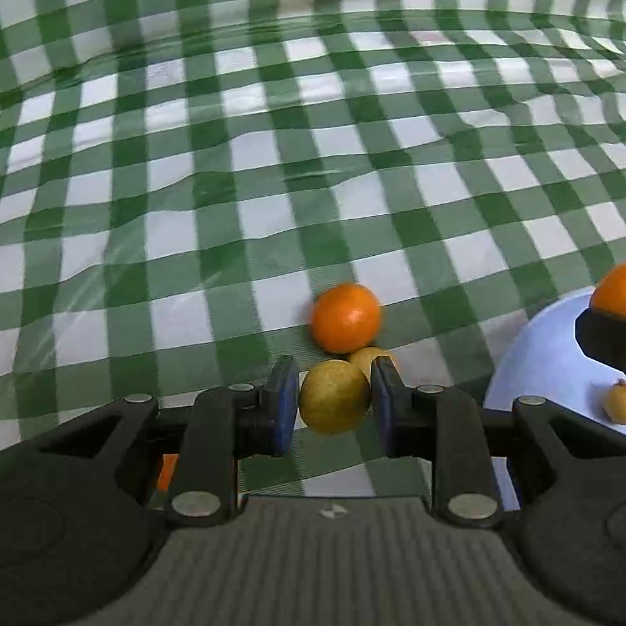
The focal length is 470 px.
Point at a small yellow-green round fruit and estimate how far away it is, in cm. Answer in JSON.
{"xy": [334, 389], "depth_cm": 13.6}
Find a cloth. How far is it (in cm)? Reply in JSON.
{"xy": [225, 78], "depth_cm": 36.6}
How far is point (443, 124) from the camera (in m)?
0.358
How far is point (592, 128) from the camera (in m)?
0.371
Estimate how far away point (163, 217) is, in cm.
28.6
